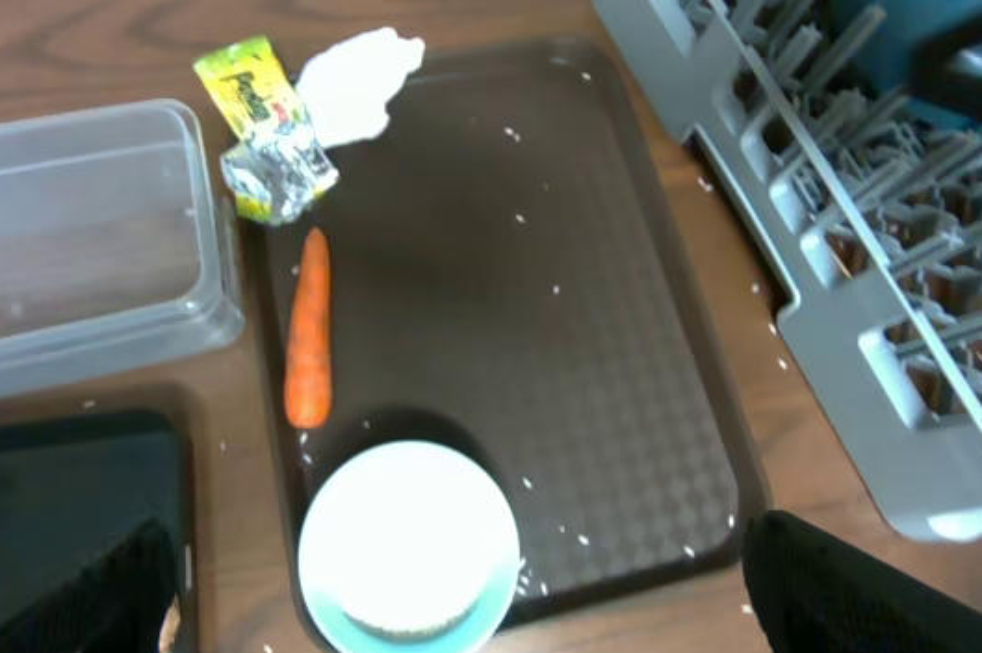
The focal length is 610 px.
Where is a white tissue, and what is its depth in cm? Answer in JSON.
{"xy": [355, 75], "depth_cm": 44.0}
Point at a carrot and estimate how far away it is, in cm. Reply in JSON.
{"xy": [310, 360], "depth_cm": 37.6}
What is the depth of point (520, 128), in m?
0.461
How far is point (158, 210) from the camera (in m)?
0.419
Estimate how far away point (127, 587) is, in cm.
8.5
